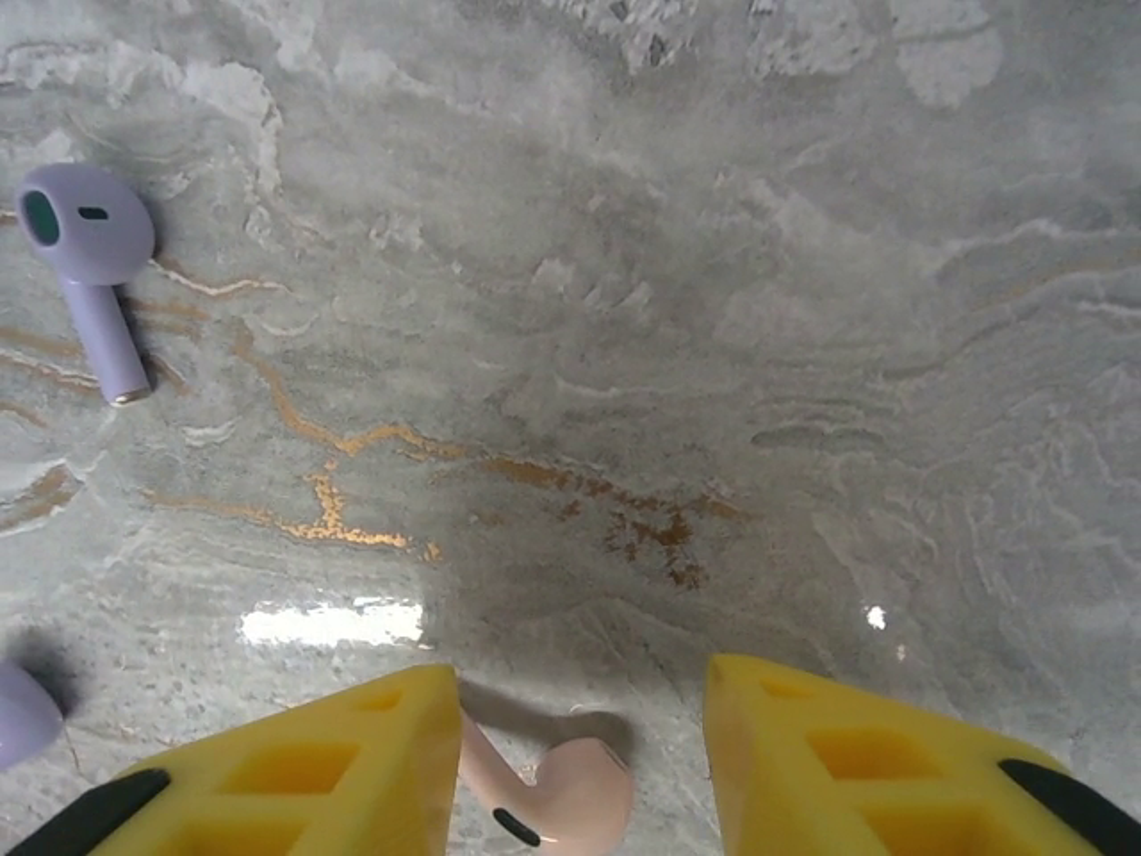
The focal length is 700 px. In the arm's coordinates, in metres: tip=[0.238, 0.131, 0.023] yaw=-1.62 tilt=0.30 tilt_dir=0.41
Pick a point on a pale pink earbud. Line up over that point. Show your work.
Pale pink earbud: pixel (576, 806)
Where the gripper would land: (590, 649)
Offset right in the image ~ -0.002 m
Offset up in the image ~ -0.023 m
Image right, in the arm's axes = (cos(yaw), sin(yaw)) = (cos(-1.62), sin(-1.62)) = (-0.049, -0.999)
Image up, in the arm's axes = (-sin(yaw), cos(yaw)) = (0.999, -0.049)
Move = offset right * image right + offset up * image up = -0.002 * (-0.049, -0.999) + (-0.023) * (0.999, -0.049) = (-0.023, 0.003) m
Goal = tip + move = (0.238, 0.131) + (-0.023, 0.003) = (0.215, 0.134) m
Length of the move = sqrt((-0.023)**2 + 0.003**2) = 0.023 m
Already lined up (within 0.02 m)? 0.023 >= 0.02, so no
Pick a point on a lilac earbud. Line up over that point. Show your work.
Lilac earbud: pixel (84, 222)
Where the gripper would land: (590, 649)
Offset right in the image ~ -0.062 m
Offset up in the image ~ 0.062 m
Image right, in the arm's axes = (cos(yaw), sin(yaw)) = (cos(-1.62), sin(-1.62)) = (-0.049, -0.999)
Image up, in the arm's axes = (-sin(yaw), cos(yaw)) = (0.999, -0.049)
Move = offset right * image right + offset up * image up = -0.062 * (-0.049, -0.999) + 0.062 * (0.999, -0.049) = (0.065, 0.059) m
Goal = tip + move = (0.238, 0.131) + (0.065, 0.059) = (0.303, 0.190) m
Length of the move = sqrt(0.065**2 + 0.059**2) = 0.088 m
Already lined up (within 0.02 m)? 0.088 >= 0.02, so no
